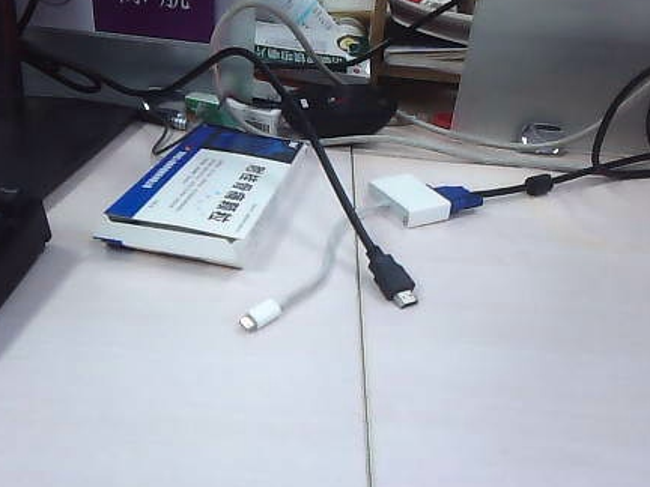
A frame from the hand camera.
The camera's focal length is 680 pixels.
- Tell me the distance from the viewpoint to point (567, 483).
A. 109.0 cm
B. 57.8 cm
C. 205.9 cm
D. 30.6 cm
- D
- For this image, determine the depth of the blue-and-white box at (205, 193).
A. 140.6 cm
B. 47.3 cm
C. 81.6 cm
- B
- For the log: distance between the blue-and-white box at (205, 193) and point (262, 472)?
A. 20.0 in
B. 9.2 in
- B
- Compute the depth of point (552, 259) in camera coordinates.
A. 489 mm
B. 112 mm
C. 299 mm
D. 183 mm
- A
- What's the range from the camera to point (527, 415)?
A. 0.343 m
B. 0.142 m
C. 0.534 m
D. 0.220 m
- A
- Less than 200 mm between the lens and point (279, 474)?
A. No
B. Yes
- A
